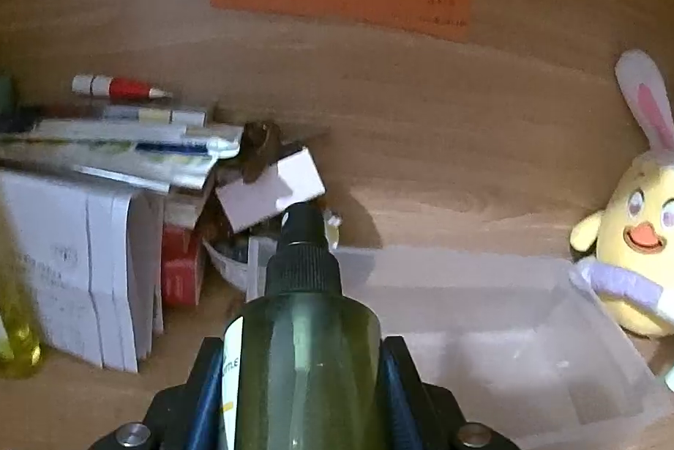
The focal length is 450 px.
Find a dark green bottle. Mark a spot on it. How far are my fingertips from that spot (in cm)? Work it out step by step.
Where the fingertips would meet: at (301, 352), depth ≈ 13.1 cm
Dark green bottle: at (303, 419), depth ≈ 8.1 cm
Ahead = object depth − fingertip depth = 8.1 − 13.1 = -5.0 cm
Right of the fingertips ≈ 0.0 cm
Down from the fingertips ≈ 0.0 cm
Straight-line distance = √(ahead² + right² + down²) = √((-5.0)² + 0.0² + 0.0²) = 5.0 cm
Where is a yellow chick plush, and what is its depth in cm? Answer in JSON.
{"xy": [664, 230], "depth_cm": 31.5}
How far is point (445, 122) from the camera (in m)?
0.36
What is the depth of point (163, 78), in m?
0.35
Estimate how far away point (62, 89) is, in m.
0.35
